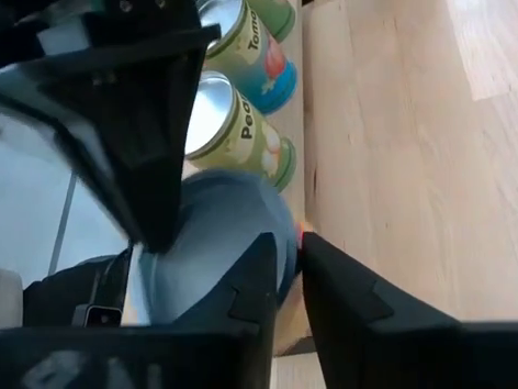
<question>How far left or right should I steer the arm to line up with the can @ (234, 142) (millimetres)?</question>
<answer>28 millimetres left</answer>
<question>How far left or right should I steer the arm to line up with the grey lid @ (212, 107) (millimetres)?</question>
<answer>43 millimetres left</answer>
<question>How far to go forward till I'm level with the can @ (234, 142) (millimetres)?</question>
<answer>148 millimetres</answer>
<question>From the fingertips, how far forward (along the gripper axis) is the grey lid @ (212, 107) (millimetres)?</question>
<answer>153 millimetres</answer>
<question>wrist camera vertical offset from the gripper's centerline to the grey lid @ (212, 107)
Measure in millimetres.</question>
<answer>23 millimetres up</answer>
